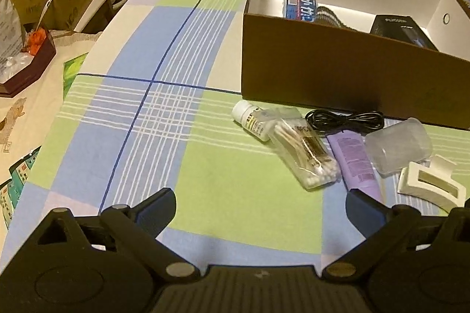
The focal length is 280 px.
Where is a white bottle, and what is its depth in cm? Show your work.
Location: (242, 109)
Edge pixels: (234, 106), (268, 129)
Size in pixels = sqrt((268 - 234)^2 + (129 - 106)^2) = 41 px
Physical size: about 4.4 cm
Depth = focal length * physical size / size in pixels = 280 * 4.4 / 41 = 30.0 cm
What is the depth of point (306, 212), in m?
0.254
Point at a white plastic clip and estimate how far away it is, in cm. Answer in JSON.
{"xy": [433, 184], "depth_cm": 26.1}
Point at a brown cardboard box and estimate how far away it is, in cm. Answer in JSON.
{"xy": [310, 64], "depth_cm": 26.7}
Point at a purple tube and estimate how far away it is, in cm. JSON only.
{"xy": [346, 144], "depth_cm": 29.0}
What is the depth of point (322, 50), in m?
0.250
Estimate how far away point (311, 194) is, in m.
0.265
